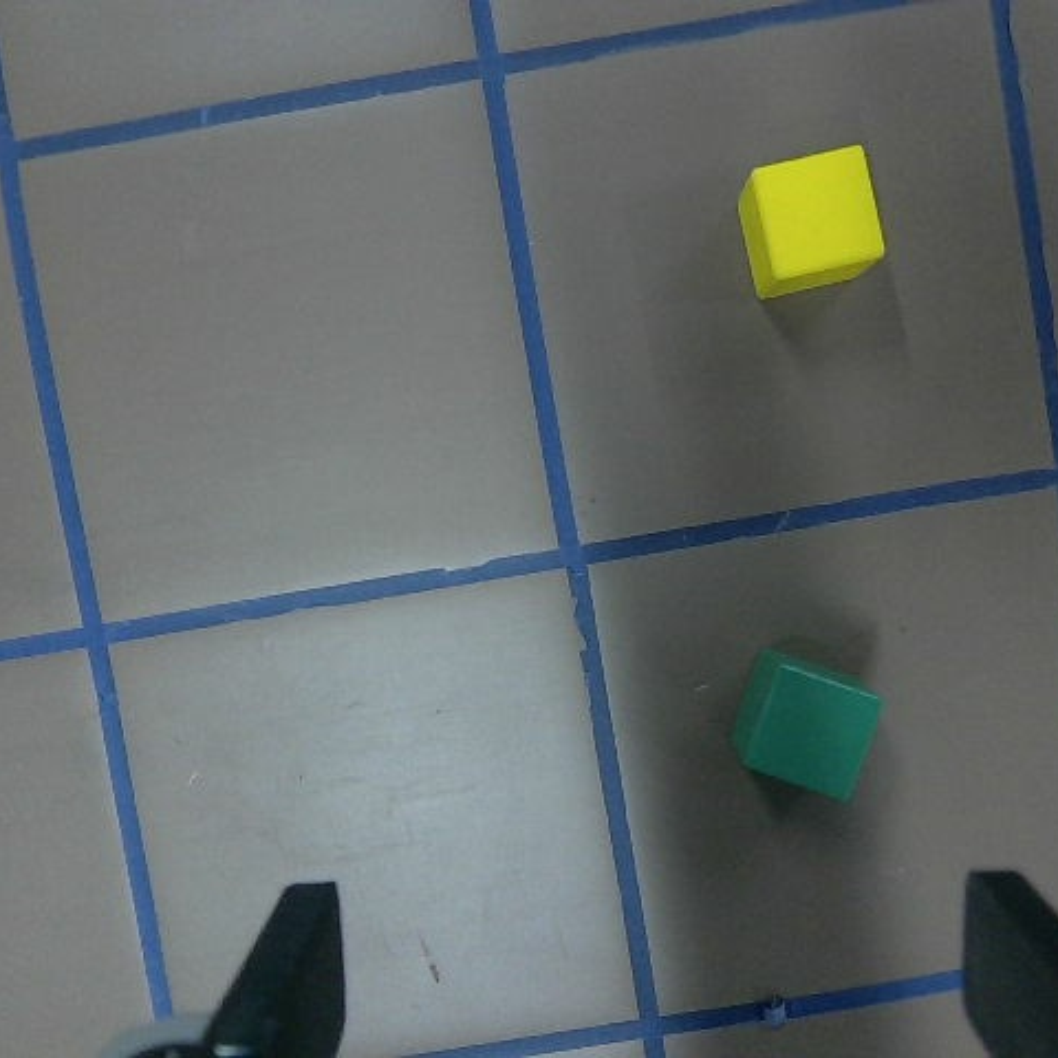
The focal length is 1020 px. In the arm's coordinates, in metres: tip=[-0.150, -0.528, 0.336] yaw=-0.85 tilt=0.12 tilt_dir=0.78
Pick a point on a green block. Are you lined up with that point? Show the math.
Green block: at (807, 721)
Spot straight below the gripper: (603, 652)
Gap right in the image ≈ 0.088 m
Gap up in the image ≈ -0.025 m
Image right, in the arm's axes = (cos(yaw), sin(yaw)) = (cos(-0.85), sin(-0.85)) = (0.660, -0.751)
Image up, in the arm's axes = (-sin(yaw), cos(yaw)) = (0.751, 0.660)
Move = gap right × image right + gap up × image up = 0.088 × (0.660, -0.751) + (-0.025) × (0.751, 0.660) = (0.039, -0.083) m
Target = tip + move = (-0.150, -0.528) + (0.039, -0.083) = (-0.111, -0.611) m
Distance to move = √(0.039² + (-0.083)²) = 0.092 m
Lined up (within 0.02 m)? 0.092 ≥ 0.02, so no
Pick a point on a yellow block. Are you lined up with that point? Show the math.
Yellow block: at (812, 230)
Spot straight below the gripper: (603, 652)
Gap right in the image ≈ 0.093 m
Gap up in the image ≈ 0.187 m
Image right, in the arm's axes = (cos(yaw), sin(yaw)) = (cos(-0.85), sin(-0.85)) = (0.660, -0.751)
Image up, in the arm's axes = (-sin(yaw), cos(yaw)) = (0.751, 0.660)
Move = gap right × image right + gap up × image up = 0.093 × (0.660, -0.751) + 0.187 × (0.751, 0.660) = (0.202, 0.054) m
Target = tip + move = (-0.150, -0.528) + (0.202, 0.054) = (0.052, -0.474) m
Distance to move = √(0.202² + 0.054²) = 0.209 m
Lined up (within 0.02 m)? 0.209 ≥ 0.02, so no
